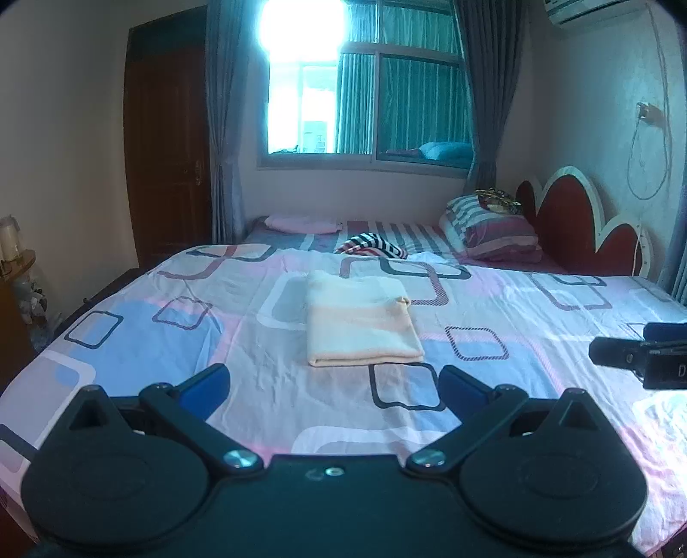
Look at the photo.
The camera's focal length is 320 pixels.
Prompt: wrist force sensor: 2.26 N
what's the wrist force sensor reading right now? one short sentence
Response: The wrist force sensor reads 2.26 N.

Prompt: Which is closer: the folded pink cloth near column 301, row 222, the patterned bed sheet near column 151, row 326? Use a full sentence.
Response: Of the folded pink cloth near column 301, row 222 and the patterned bed sheet near column 151, row 326, the camera is closer to the patterned bed sheet.

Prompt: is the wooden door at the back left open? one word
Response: No

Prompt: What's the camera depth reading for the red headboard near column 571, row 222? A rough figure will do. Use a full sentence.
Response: Relative to the camera, the red headboard near column 571, row 222 sits at a depth of 147 centimeters.

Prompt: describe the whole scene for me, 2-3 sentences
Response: A bedroom with a large bed covered in a patterned sheet, and a folded cream cloth lying on top of it. Behind it are pillows, a red headboard with a white scalloped edge, a curtained window and a brown door. Black gripper fingers with blue pads reach in from the bottom of the frame.

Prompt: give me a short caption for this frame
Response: A gripper faces a folded cream cloth on a patterned bed in a bedroom.

